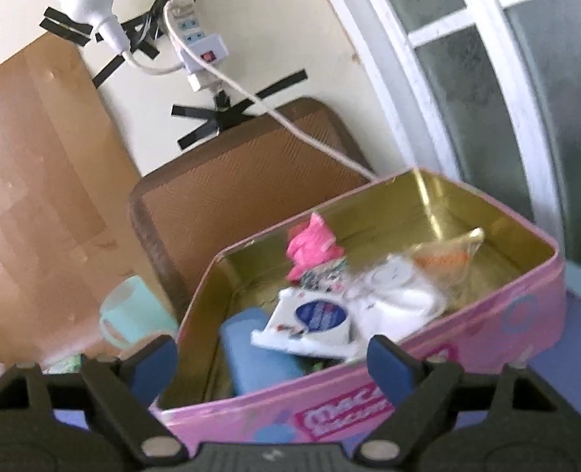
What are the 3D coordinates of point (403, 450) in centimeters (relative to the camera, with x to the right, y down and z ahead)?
(2.0, 3.7, 5.5)

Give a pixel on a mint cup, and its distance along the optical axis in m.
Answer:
(132, 313), 0.468 m

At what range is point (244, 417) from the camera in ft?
0.68

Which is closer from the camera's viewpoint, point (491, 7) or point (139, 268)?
point (491, 7)

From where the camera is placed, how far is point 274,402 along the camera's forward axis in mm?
202

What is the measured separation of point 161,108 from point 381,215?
14.18 inches

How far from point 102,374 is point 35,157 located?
0.56 meters

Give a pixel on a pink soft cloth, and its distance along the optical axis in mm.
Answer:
[311, 245], 431 mm

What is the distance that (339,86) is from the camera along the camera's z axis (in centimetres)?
57.8

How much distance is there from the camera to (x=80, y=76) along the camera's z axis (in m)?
0.47

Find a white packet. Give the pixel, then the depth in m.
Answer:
(311, 321), 0.294 m

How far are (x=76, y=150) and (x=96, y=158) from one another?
3.8cm

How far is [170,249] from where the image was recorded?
1.753ft

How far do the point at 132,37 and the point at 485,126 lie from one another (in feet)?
1.78

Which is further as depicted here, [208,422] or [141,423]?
[208,422]

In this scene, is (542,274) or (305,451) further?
(542,274)

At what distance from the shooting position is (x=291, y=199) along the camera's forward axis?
0.55 metres

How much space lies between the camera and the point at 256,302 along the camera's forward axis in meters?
0.46

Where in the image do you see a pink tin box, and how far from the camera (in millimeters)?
[454, 331], 188 millimeters

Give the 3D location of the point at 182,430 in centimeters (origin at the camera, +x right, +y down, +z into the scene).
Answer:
(-7.1, 12.9, 21.6)

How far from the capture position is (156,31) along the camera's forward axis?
467 millimetres

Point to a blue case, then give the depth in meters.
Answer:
(257, 357), 0.281 meters
